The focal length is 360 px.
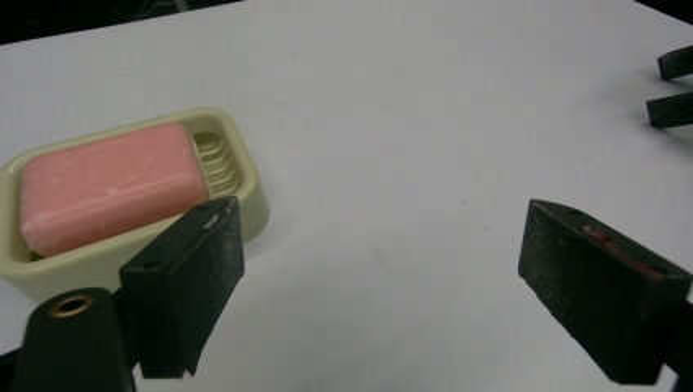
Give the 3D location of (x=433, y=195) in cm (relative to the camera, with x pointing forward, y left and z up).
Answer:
(22.7, -5.7, 0.0)

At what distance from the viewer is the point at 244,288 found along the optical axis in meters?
0.18

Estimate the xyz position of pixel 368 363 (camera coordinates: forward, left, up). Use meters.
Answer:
(0.163, -0.011, -0.078)

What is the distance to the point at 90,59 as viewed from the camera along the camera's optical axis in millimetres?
299

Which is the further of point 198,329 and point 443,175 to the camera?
point 443,175

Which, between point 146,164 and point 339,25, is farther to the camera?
point 339,25

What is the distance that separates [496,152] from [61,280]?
10.43 inches

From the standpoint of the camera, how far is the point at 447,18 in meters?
0.38

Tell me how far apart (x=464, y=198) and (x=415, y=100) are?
0.10 metres

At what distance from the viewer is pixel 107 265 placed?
16.3 centimetres

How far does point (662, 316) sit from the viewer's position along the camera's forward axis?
62mm

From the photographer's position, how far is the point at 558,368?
16.6 centimetres

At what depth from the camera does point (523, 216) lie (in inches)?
8.69

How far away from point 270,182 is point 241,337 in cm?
9.6

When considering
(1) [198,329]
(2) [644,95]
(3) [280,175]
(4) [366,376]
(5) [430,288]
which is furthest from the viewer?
(2) [644,95]

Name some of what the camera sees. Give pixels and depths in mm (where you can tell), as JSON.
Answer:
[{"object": "dish", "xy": [245, 191]}, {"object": "bar", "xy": [110, 185], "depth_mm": 166}]

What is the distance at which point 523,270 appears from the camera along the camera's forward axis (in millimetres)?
93
